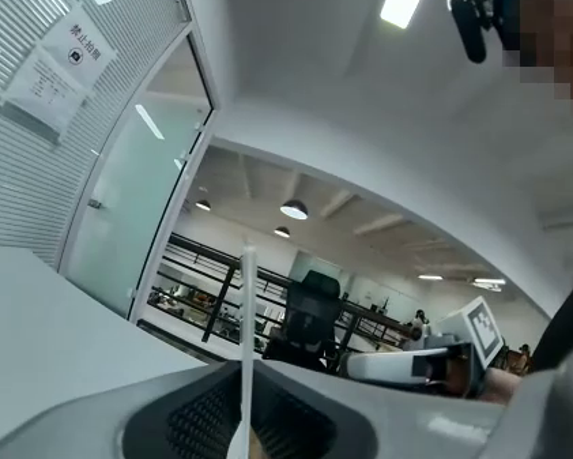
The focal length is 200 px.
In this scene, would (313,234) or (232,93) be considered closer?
(232,93)

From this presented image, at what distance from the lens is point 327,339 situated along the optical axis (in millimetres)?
1664

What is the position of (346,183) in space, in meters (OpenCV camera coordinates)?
(0.626, -0.485, 2.167)

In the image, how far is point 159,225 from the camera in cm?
164.6

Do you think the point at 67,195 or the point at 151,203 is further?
the point at 151,203

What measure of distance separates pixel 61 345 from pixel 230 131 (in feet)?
7.492

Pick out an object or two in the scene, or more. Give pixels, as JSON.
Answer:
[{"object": "card", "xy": [247, 350]}]

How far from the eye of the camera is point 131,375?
259 mm

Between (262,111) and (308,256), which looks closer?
(262,111)

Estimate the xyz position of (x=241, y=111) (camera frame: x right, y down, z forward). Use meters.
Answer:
(-0.458, -1.350, 2.165)

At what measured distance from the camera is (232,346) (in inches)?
76.60

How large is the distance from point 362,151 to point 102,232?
111.60 inches

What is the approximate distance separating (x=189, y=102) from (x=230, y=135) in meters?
0.570

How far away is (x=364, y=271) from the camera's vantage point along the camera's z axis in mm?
4492

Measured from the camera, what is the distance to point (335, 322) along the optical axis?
1738mm

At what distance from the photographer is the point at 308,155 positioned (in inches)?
84.17

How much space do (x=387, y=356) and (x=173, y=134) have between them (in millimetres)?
1993

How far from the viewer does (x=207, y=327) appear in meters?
1.803
